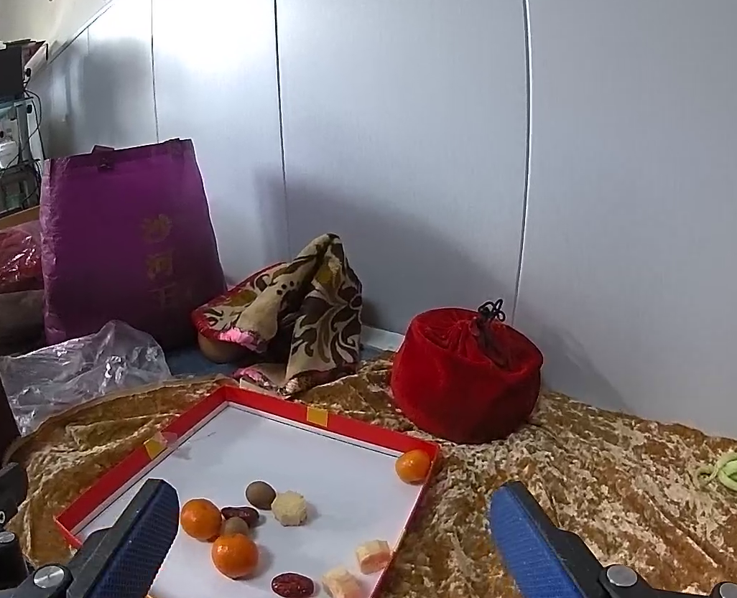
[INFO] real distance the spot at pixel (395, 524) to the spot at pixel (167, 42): 38.0 in
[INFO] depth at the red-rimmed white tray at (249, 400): 19.0 in
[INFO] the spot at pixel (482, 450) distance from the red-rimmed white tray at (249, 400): 10.5 in
